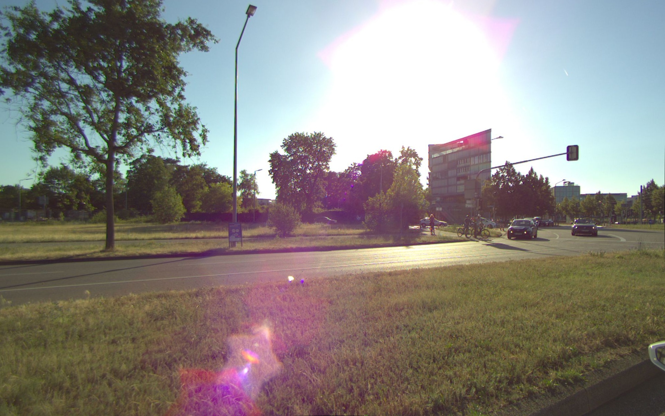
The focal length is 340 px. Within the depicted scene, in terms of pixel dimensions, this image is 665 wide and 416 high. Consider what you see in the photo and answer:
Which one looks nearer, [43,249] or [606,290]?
[606,290]

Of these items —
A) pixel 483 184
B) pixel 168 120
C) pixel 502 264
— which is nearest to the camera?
pixel 502 264

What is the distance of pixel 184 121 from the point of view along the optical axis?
14006 mm

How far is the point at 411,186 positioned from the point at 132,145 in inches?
1113

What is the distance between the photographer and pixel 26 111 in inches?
556

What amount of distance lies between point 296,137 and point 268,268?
2658 inches

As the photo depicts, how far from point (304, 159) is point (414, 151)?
2275 cm

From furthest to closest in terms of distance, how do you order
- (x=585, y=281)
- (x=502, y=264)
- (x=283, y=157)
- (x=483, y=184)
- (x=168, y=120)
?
(x=283, y=157) > (x=483, y=184) > (x=168, y=120) > (x=502, y=264) > (x=585, y=281)

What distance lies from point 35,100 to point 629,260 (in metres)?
20.9

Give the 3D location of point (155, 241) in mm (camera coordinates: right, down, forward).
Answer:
(-9238, 1520, 17569)

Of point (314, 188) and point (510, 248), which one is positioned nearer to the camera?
point (510, 248)

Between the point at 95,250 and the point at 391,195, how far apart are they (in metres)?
30.5

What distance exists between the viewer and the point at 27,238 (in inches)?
699

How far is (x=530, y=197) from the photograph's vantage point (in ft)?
232

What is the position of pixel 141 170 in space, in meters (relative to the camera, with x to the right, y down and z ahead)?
(-44.88, -8.97, 79.16)

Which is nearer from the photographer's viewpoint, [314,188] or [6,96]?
[6,96]

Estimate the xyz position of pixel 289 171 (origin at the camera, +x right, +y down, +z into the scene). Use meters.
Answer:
(-10.14, -8.35, 76.03)

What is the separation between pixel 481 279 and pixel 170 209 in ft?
163

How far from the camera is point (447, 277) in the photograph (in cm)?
646

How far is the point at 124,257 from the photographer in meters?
12.5

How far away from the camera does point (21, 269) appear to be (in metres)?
9.39

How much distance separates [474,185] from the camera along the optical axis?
28.2 m

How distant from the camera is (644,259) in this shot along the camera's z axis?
31.6 ft
